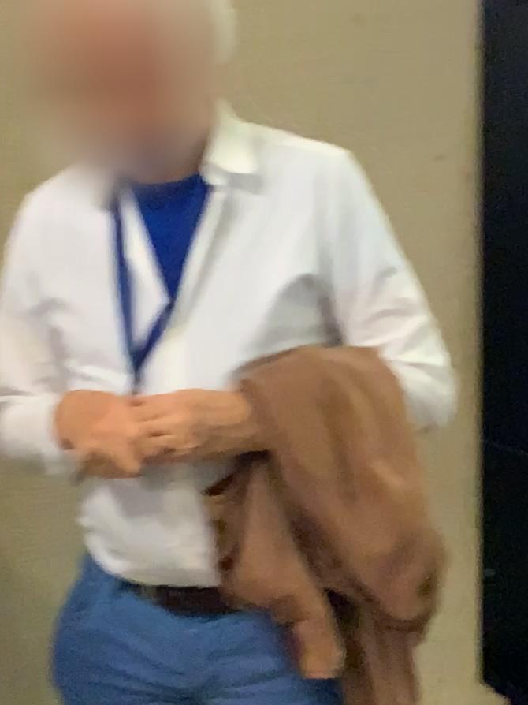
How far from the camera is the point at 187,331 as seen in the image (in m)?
1.50

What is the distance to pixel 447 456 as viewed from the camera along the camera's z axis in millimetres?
2332

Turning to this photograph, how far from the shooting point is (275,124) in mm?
2079

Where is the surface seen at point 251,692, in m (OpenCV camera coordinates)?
(-0.01, 0.42, 1.56)

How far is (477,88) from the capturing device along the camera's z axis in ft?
8.05

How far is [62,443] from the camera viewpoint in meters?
1.47

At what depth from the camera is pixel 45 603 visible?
2.11m

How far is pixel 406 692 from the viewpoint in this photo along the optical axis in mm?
1485

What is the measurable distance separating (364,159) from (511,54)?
0.98 m

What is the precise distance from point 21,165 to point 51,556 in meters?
0.64

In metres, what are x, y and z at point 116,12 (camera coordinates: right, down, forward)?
(-0.16, -0.38, 1.41)

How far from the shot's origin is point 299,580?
4.55 ft

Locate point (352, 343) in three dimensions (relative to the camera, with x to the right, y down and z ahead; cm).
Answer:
(11, -1, 151)

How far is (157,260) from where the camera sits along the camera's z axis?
1525 millimetres
